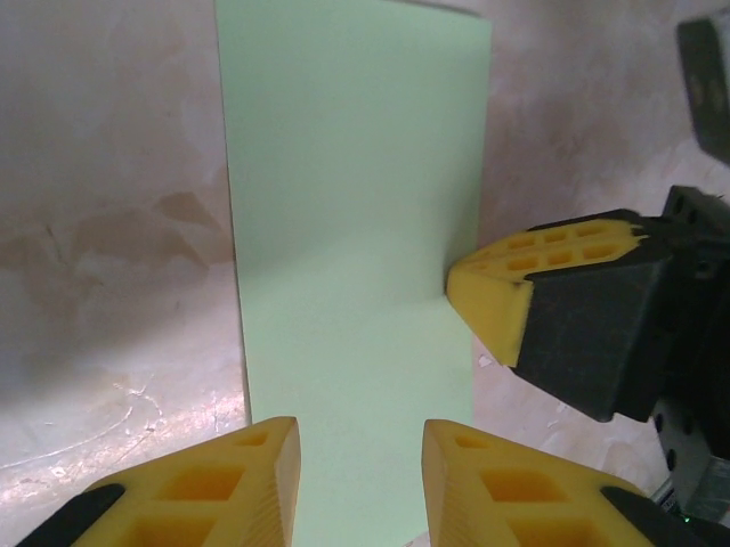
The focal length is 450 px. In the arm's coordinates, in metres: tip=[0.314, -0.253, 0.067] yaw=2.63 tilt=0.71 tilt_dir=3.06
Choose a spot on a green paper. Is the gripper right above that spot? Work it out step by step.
Green paper: at (356, 97)
Where the gripper would land: (256, 367)
Error right in the image ≈ 0.034 m
Error up in the image ≈ 0.080 m
Image right, in the arm's axes = (cos(yaw), sin(yaw)) = (cos(2.63), sin(2.63)) = (-0.872, 0.490)
Image up, in the arm's axes = (-sin(yaw), cos(yaw)) = (-0.490, -0.872)
Move = error right × image right + error up × image up = 0.034 × (-0.872, 0.490) + 0.080 × (-0.490, -0.872) = (-0.069, -0.053) m
Target = tip + move = (0.314, -0.253) + (-0.069, -0.053) = (0.245, -0.306) m
Length of the move = √((-0.069)² + (-0.053)²) = 0.087 m
Lined up (within 0.02 m)? 0.087 ≥ 0.02, so no
